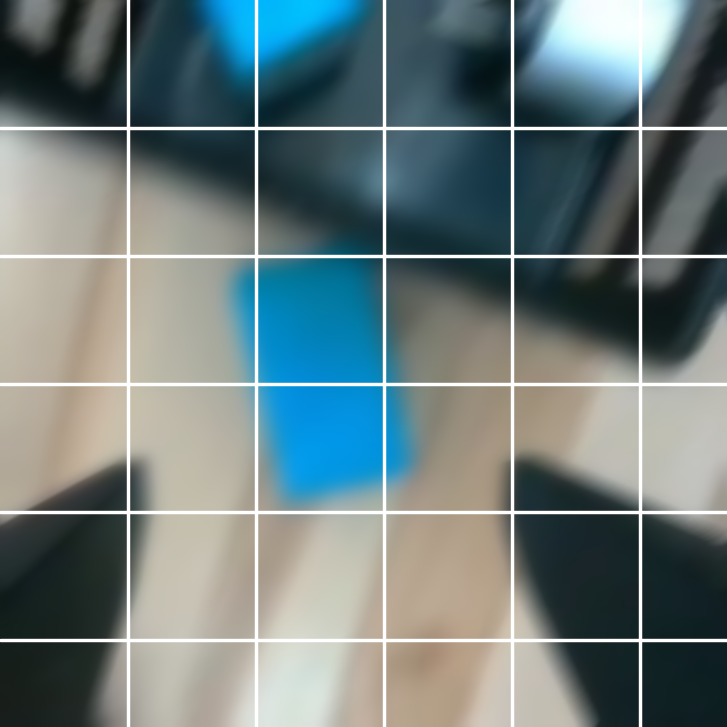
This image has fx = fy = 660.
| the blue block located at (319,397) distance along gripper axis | 59 millimeters |
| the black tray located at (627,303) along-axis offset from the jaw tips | 39 millimeters |
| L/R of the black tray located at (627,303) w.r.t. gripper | right |
